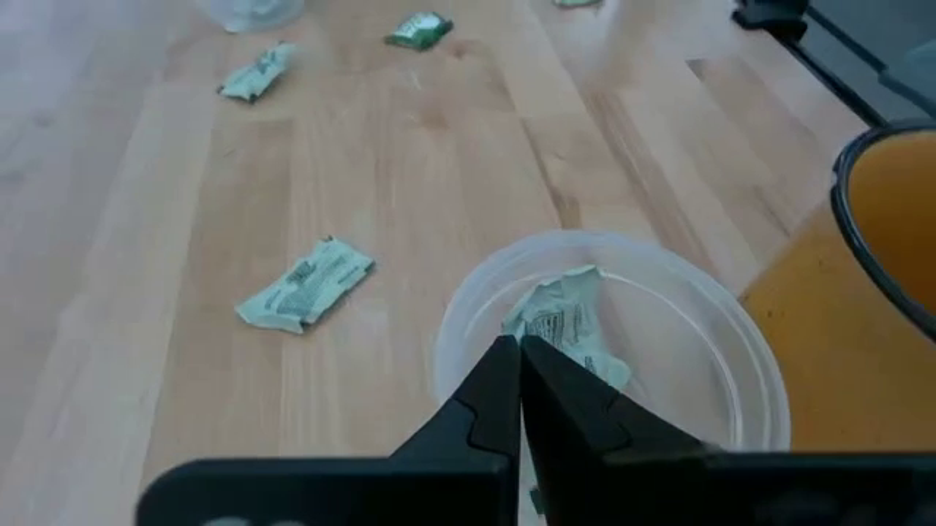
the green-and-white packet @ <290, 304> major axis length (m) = 0.054
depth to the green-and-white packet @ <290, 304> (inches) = 8.3
